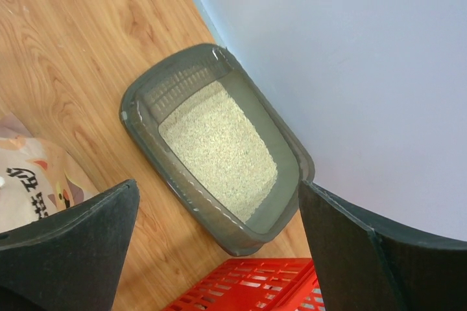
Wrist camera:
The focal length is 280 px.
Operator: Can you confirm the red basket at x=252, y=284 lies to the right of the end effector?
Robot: Yes
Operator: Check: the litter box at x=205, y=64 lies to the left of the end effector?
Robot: Yes
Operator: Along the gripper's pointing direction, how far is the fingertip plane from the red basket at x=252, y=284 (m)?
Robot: 0.025 m
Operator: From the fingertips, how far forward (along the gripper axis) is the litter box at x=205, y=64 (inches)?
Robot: 14.0 in
